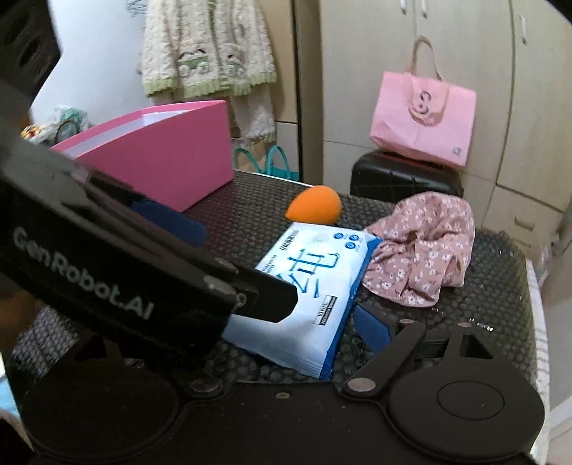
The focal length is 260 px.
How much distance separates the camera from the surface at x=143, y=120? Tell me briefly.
In camera coordinates, the surface at x=143, y=120 has a depth of 385 millimeters.
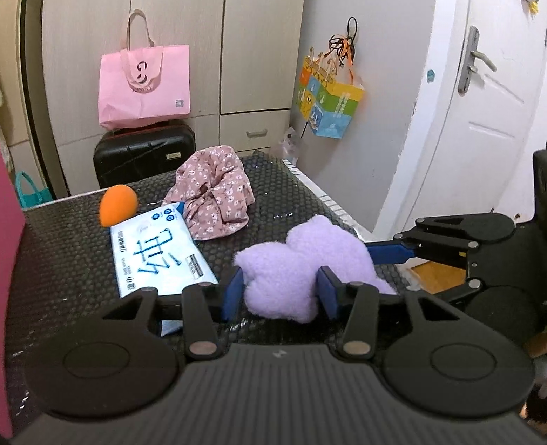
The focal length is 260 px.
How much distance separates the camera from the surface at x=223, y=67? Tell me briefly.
In camera coordinates, the surface at x=223, y=67 has a depth of 888 millimeters.
